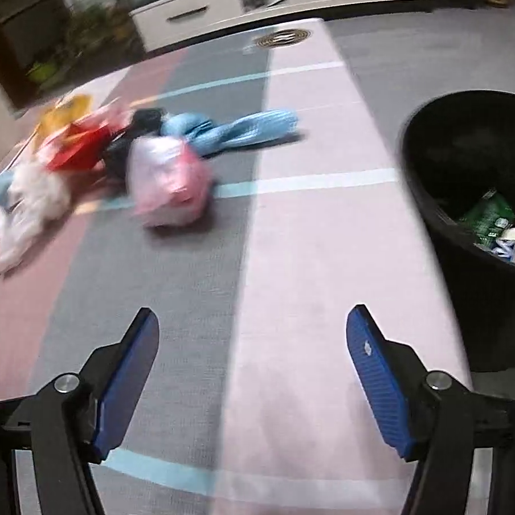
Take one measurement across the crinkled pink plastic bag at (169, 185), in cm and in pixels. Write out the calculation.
Real span ≈ 6.3 cm
Edge pixels: (169, 137), (169, 225)
Span in the image = 225 - 137 = 88 px
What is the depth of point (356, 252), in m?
0.21
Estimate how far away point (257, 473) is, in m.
0.14
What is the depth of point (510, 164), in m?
0.30
